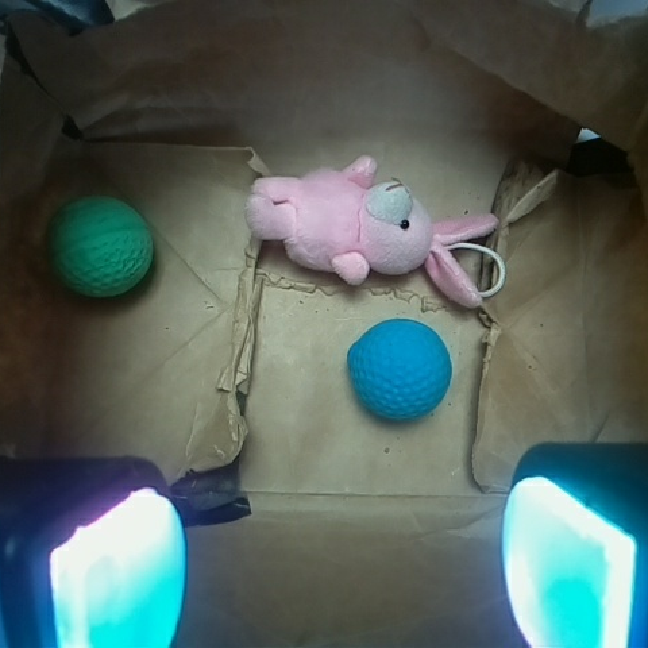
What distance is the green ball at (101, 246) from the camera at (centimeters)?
17.0cm

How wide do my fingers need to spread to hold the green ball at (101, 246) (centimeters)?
3.9cm

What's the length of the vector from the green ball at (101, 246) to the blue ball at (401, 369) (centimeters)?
12.6cm

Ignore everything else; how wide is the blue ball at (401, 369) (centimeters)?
4.2cm

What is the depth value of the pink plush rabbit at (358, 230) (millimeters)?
180mm

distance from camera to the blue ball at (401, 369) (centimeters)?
17.4cm

